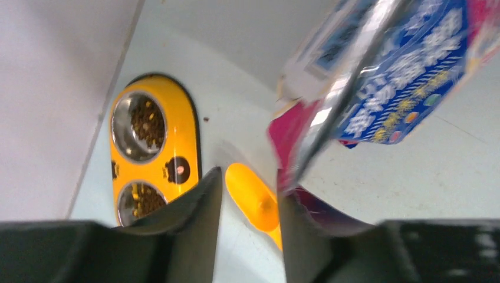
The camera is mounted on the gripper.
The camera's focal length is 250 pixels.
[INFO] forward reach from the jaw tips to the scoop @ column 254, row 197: 4.4 in
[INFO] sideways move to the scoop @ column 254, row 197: 0.3 in to the right
